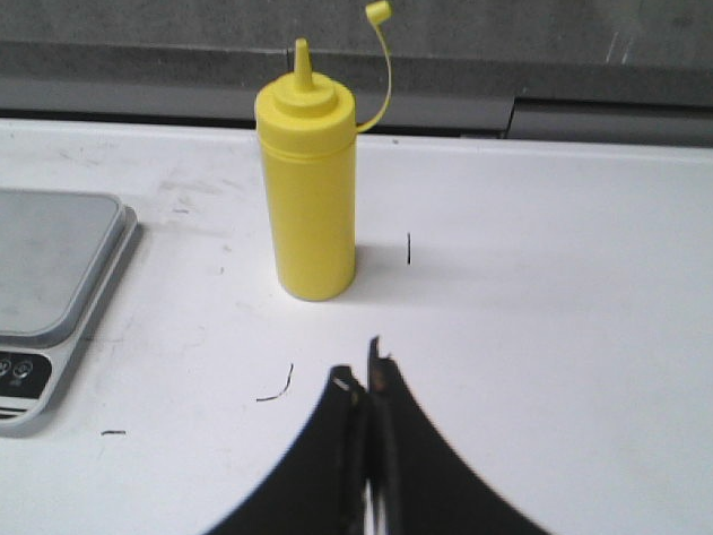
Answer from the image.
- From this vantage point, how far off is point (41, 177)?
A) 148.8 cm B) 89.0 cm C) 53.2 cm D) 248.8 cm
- C
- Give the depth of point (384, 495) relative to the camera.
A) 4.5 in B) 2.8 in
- B
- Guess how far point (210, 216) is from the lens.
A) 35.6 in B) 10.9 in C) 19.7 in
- C
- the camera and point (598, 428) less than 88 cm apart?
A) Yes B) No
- A
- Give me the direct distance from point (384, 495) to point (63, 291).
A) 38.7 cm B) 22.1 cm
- A
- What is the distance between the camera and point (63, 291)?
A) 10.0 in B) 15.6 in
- B
